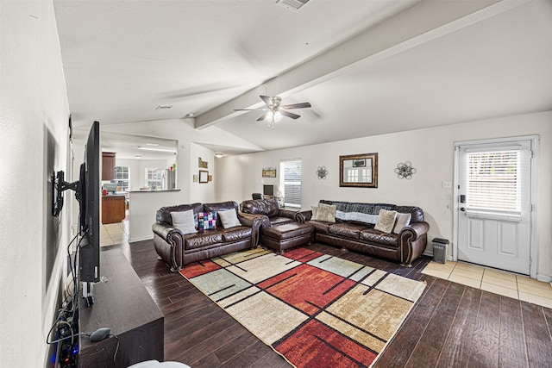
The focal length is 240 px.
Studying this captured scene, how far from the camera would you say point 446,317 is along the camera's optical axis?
7.95 feet

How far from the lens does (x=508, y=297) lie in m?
2.86

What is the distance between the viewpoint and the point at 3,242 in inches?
22.5

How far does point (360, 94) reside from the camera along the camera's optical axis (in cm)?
373

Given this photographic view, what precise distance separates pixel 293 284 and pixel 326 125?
11.2 feet

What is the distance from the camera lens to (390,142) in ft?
16.2

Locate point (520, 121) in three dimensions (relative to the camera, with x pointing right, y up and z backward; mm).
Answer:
(3673, 933, -3531)

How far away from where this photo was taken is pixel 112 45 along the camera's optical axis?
175 centimetres

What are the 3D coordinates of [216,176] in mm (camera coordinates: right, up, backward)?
(-2544, 334, -10125)

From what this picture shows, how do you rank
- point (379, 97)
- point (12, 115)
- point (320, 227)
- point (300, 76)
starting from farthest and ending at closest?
point (320, 227), point (379, 97), point (300, 76), point (12, 115)

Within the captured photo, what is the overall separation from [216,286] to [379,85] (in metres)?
3.57

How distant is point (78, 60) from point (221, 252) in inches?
122

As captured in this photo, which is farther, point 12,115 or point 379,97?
point 379,97

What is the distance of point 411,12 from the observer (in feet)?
6.78

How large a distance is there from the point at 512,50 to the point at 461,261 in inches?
129

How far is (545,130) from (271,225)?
179 inches

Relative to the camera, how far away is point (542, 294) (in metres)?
2.95

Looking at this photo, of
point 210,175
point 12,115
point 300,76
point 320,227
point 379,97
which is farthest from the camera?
point 210,175

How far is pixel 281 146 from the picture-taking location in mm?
7180

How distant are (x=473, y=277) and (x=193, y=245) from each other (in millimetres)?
4184

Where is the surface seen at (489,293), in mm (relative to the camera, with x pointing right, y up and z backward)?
(2689, -1380, -2961)

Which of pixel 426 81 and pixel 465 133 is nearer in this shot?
pixel 426 81

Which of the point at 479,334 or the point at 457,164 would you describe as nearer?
the point at 479,334
